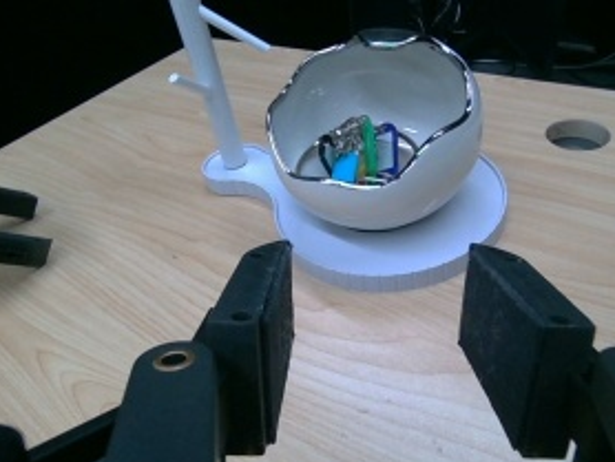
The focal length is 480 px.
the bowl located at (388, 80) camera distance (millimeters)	339
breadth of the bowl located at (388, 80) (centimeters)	13
